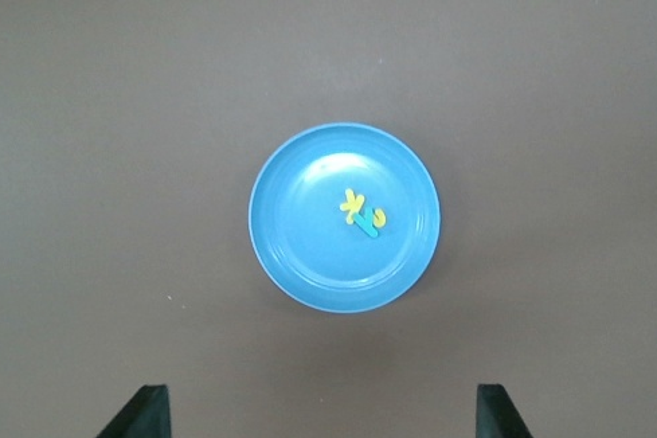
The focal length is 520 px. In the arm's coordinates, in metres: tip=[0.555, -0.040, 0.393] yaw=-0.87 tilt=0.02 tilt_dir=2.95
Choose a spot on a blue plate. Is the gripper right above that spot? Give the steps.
Blue plate: at (343, 206)
Where the gripper would land: (354, 220)
Offset right in the image ≈ -0.012 m
Offset up in the image ≈ 0.015 m
Image right, in the arm's axes = (cos(yaw), sin(yaw)) = (cos(-0.87), sin(-0.87)) = (0.645, -0.764)
Image up, in the arm's axes = (-sin(yaw), cos(yaw)) = (0.764, 0.645)
Move = offset right · image right + offset up · image up = -0.012 · (0.645, -0.764) + 0.015 · (0.764, 0.645) = (0.004, 0.019) m
Goal = tip + move = (0.555, -0.040) + (0.004, 0.019) = (0.559, -0.021) m
Length of the move = √(0.004² + 0.019²) = 0.019 m
Lined up (within 0.02 m)? 0.019 < 0.02, so yes
